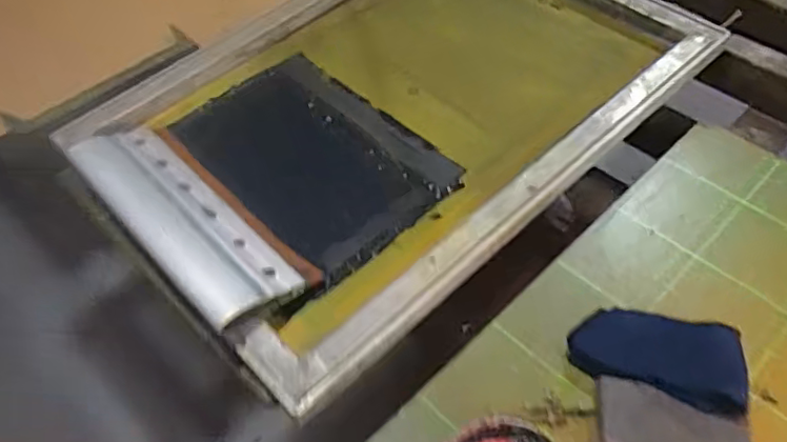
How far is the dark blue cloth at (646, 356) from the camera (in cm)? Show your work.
Endpoints: (567, 344), (747, 373)
Real span ~ 16.2 cm
Span in the image = sqrt((747 - 567)**2 + (373 - 344)**2) = 182 px
Focal length ~ 650 px
Depth = focal length * real span / span in the image = 650 * 16.2 / 182 = 57.9 cm
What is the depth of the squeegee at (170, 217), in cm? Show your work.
Endpoints: (94, 136), (263, 304)
Real span ~ 24.7 cm
Span in the image = sqrt((263 - 94)**2 + (304 - 136)**2) = 238 px
Depth = focal length * real span / span in the image = 650 * 24.7 / 238 = 67.5 cm
